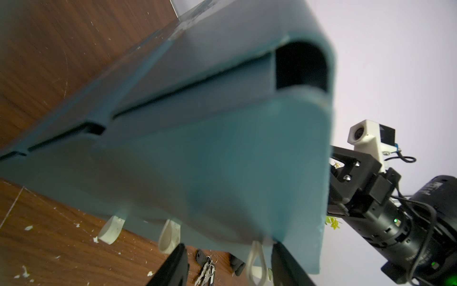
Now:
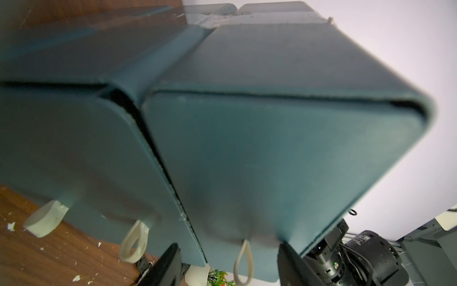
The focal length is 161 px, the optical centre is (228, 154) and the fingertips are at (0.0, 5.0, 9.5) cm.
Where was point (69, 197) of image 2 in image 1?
[123, 212]
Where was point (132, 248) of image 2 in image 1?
[169, 242]
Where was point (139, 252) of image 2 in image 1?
[174, 245]
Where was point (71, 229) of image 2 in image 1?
[136, 236]
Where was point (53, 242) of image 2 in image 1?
[126, 248]
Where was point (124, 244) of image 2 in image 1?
[160, 240]
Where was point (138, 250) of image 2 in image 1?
[172, 243]
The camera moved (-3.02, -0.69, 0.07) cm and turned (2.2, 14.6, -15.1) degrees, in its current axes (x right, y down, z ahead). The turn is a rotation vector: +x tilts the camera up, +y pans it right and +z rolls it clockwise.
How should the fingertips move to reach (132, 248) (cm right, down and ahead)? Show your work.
Match in image 1: (169, 242)
Lens distortion: small
With the camera's turn undone = (169, 242) rotated by (-2.2, -14.6, 15.1) degrees = (87, 238)
Parallax in x = 87 - 132 = -45 px
Pixels from centre = 87 - 228 = -141 px
Depth = (focal length * move right - pixels from centre * move ahead) / parallax = (161 * (-3.02) - (-141) * 0.07) / (-45) = (-486.22 - (-9.87)) / (-45) = -476.35 / (-45) = 10.6 cm
Right of the camera ≈ -6.4 cm
Down from the camera ≈ 5.8 cm
From the fingertips = (right, down, depth) - fingertips = (-6.4, 5.8, 10.6) - (0.0, 5.0, 9.5) = (-6.4, 0.8, 1.1) cm
Between the fingers? no
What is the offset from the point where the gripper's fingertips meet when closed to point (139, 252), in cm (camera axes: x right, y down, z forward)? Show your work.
Match in image 1: (174, 245)
Lens distortion: small
With the camera's turn undone = (174, 245) rotated by (-2.2, -14.6, 15.1) degrees = (93, 242)
Parallax in x = 93 - 139 = -46 px
Pixels from centre = 93 - 228 = -135 px
Depth = (focal length * move right - pixels from centre * move ahead) / parallax = (161 * (-3.02) - (-135) * 0.07) / (-46) = (-486.22 - (-9.45)) / (-46) = -476.77 / (-46) = 10.4 cm
Right of the camera ≈ -5.8 cm
Down from the camera ≈ 5.9 cm
From the fingertips = (right, down, depth) - fingertips = (-5.8, 5.9, 10.4) - (0.0, 5.0, 9.5) = (-5.8, 0.9, 0.9) cm
Between the fingers? no
